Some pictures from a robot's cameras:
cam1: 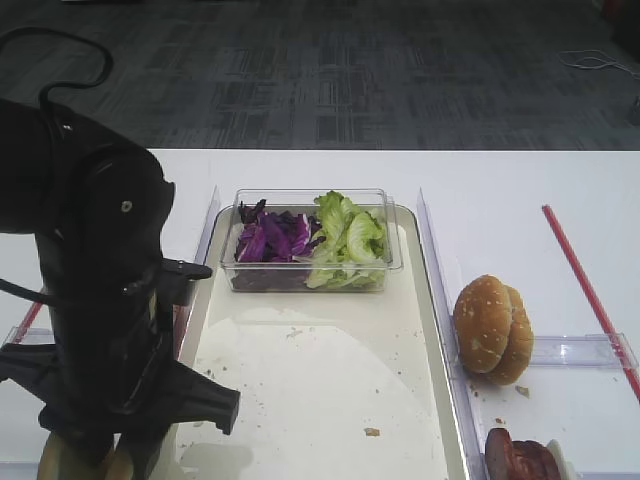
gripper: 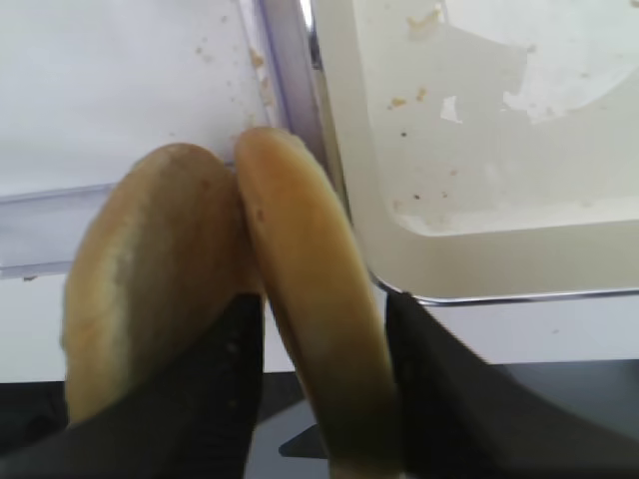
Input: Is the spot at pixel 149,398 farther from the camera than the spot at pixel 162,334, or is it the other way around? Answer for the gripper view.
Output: the spot at pixel 162,334
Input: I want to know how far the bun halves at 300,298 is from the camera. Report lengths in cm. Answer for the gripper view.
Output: 8.5 cm
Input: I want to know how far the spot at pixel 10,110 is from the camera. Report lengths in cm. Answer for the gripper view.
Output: 16.2 cm
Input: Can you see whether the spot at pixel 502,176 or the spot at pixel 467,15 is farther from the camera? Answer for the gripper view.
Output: the spot at pixel 502,176
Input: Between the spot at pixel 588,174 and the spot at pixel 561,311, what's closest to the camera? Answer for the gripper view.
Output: the spot at pixel 588,174
